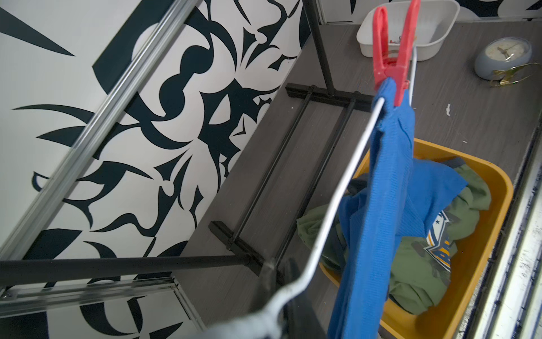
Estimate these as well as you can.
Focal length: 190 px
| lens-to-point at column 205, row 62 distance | 559mm |
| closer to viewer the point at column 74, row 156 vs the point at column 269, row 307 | The point at column 269, row 307 |
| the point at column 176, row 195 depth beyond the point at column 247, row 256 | 90mm |
